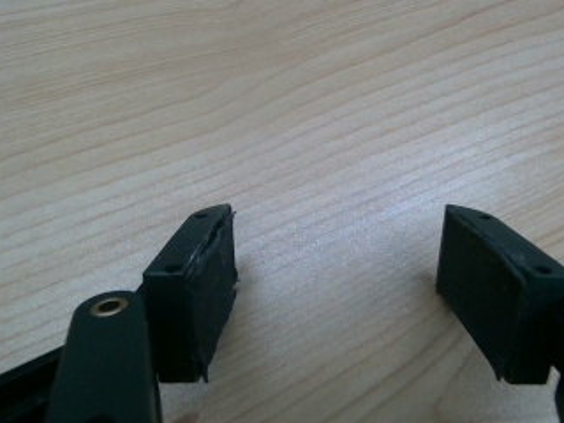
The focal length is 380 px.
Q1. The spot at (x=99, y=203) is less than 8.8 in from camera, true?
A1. Yes.

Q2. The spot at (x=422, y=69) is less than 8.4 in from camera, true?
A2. Yes.

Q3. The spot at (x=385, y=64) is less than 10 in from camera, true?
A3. Yes.

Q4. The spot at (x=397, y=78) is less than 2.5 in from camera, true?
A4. No.

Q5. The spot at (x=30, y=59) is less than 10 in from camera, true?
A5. Yes.

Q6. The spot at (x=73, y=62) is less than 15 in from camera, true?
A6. Yes.

